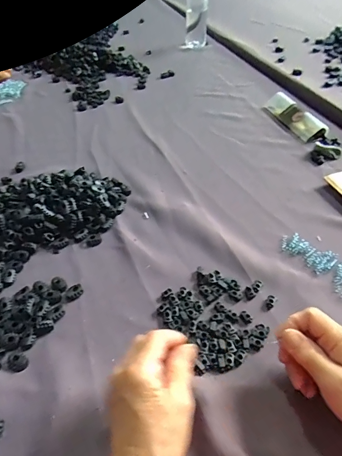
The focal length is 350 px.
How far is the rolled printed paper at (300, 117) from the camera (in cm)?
67.2
